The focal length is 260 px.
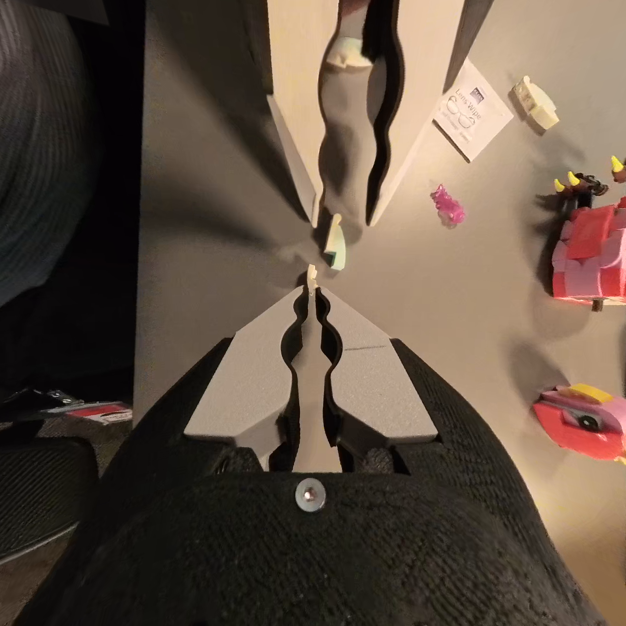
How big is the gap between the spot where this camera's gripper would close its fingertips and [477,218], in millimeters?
126

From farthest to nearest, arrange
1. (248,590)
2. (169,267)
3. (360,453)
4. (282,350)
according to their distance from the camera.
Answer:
(169,267) > (282,350) > (360,453) > (248,590)

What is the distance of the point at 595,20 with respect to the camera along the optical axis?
0.20 m

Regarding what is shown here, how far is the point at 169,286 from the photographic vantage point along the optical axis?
0.14 meters

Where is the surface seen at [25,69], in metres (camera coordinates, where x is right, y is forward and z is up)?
(-0.171, 0.156, 0.145)

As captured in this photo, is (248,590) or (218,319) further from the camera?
(218,319)

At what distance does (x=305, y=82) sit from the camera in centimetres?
10.4

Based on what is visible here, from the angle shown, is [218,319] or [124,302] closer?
[218,319]

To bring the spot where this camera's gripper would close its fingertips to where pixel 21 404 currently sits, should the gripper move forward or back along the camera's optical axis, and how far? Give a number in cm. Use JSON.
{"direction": "forward", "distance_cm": 10.9}

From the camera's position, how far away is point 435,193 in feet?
0.57

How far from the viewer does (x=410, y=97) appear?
0.11 metres

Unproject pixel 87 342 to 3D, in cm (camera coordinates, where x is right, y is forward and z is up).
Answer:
(-20.0, 23.3, -2.6)

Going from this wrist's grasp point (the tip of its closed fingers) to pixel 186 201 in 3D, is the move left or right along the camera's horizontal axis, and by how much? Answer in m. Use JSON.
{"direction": "left", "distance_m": 0.071}

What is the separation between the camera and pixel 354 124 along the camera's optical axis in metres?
0.17

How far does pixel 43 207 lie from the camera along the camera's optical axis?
178 mm

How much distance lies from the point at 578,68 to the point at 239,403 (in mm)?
327

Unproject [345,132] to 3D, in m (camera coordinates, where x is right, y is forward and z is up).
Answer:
(0.020, 0.165, 0.113)

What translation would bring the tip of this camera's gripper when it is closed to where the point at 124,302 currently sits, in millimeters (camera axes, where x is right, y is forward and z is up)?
(-165, 77, -4)

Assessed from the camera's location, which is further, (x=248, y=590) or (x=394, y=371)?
(x=394, y=371)

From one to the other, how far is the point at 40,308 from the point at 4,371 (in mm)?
59

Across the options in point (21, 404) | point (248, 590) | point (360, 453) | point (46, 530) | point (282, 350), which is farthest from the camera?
point (21, 404)

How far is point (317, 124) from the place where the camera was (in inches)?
4.45

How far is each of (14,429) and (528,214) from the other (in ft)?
1.95

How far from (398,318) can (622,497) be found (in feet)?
0.71

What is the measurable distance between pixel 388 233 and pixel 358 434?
13.4cm

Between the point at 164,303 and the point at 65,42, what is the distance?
21.3 centimetres

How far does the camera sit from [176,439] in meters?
0.06
